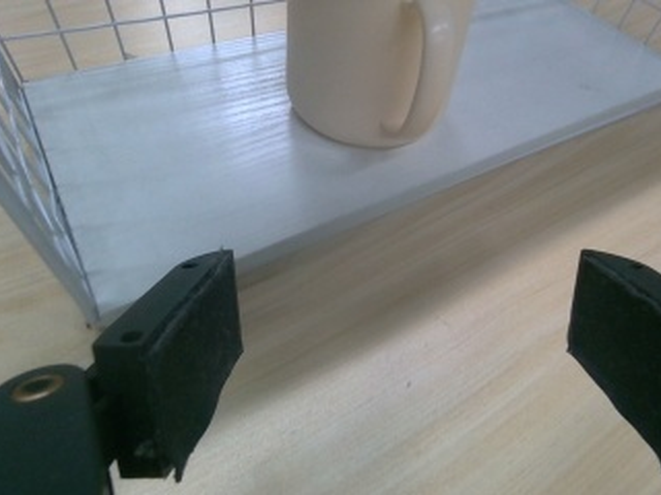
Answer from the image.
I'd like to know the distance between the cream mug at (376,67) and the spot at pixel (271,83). 8.9 cm
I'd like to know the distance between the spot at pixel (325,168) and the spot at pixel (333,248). 3.9 cm
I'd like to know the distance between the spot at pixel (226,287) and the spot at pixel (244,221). 9.8 cm
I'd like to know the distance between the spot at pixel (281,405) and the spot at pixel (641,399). 11.4 cm
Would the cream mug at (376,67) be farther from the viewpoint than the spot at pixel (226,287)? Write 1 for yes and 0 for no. 1
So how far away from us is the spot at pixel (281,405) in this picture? 15.8 cm
